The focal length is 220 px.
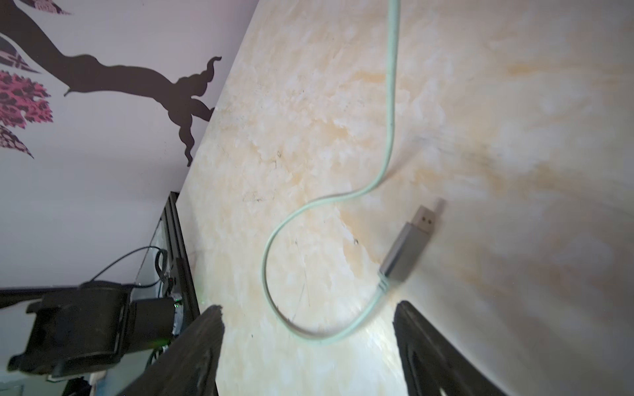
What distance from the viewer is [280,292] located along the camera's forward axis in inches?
8.41

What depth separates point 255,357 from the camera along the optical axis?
8.59 inches

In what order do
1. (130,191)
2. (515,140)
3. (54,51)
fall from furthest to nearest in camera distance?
(130,191), (54,51), (515,140)

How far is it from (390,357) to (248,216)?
20.5 centimetres

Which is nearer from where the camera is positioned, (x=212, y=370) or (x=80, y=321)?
(x=212, y=370)

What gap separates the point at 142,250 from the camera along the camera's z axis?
59.7 cm

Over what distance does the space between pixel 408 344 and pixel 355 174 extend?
121 mm

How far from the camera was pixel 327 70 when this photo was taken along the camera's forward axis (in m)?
0.239

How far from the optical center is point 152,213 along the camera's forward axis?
0.569 m

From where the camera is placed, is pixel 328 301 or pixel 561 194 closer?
pixel 561 194

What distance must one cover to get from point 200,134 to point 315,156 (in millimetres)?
435

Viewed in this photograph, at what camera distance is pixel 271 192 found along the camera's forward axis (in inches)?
10.24

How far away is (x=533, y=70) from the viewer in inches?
4.68

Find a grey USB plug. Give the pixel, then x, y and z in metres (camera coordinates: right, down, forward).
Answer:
(408, 247), at (0.062, 0.034, 0.136)

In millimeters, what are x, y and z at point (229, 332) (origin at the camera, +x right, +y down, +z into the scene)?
(-90, 158, 257)

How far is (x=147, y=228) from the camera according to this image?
578mm

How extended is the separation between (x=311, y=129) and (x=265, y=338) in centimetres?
20.1

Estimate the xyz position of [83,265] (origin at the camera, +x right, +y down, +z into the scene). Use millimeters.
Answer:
(-540, 177, 536)
